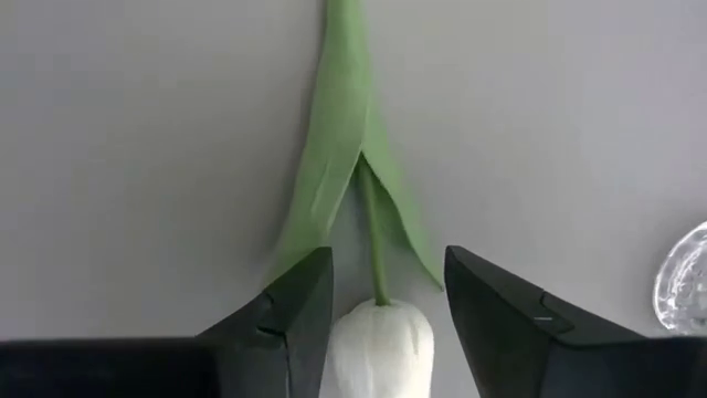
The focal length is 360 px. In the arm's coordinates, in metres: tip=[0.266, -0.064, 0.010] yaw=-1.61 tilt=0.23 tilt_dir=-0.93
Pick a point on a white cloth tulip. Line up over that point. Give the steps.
White cloth tulip: pixel (381, 341)
Spot straight below the gripper: (379, 246)
Offset right in the image ≈ -0.002 m
Offset up in the image ≈ -0.027 m
Image right, in the arm's axes = (cos(yaw), sin(yaw)) = (cos(-1.61), sin(-1.61)) = (-0.039, -0.999)
Image up, in the arm's axes = (-sin(yaw), cos(yaw)) = (0.999, -0.039)
Move = offset right · image right + offset up · image up = -0.002 · (-0.039, -0.999) + (-0.027) · (0.999, -0.039) = (-0.027, 0.003) m
New position = tip + move = (0.266, -0.064) + (-0.027, 0.003) = (0.239, -0.061) m
Distance to move = √((-0.027)² + 0.003²) = 0.027 m
Lined up already (within 0.02 m)? 0.027 ≥ 0.02, so no
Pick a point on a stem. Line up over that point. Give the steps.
Stem: pixel (367, 177)
Spot straight below the gripper: (379, 246)
Offset right in the image ≈ -0.004 m
Offset up in the image ≈ 0.024 m
Image right, in the arm's axes = (cos(yaw), sin(yaw)) = (cos(-1.61), sin(-1.61)) = (-0.039, -0.999)
Image up, in the arm's axes = (-sin(yaw), cos(yaw)) = (0.999, -0.039)
Move = offset right · image right + offset up · image up = -0.004 · (-0.039, -0.999) + 0.024 · (0.999, -0.039) = (0.024, 0.003) m
New position = tip + move = (0.266, -0.064) + (0.024, 0.003) = (0.290, -0.061) m
Distance to move = √(0.024² + 0.003²) = 0.024 m
Lined up already (within 0.02 m)? 0.024 ≥ 0.02, so no
